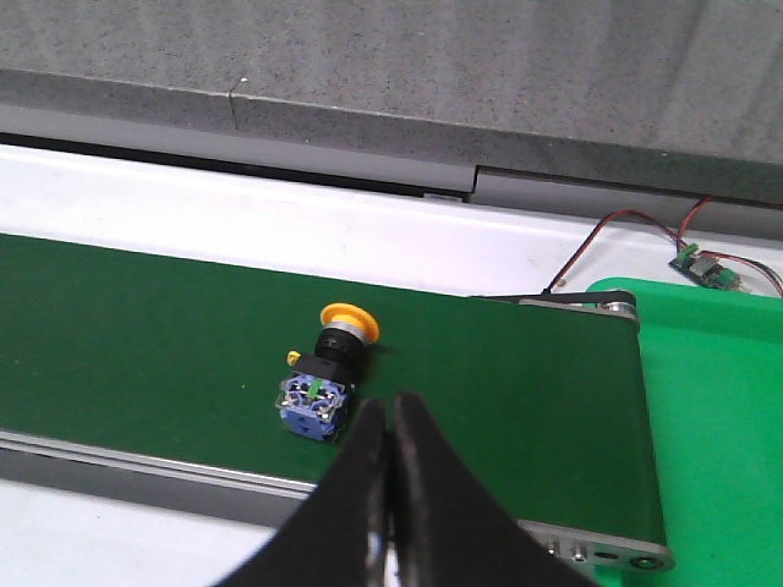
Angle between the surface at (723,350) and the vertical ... 89 degrees
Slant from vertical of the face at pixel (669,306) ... 19 degrees
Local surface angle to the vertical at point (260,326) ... 89 degrees
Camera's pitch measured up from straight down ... 42 degrees
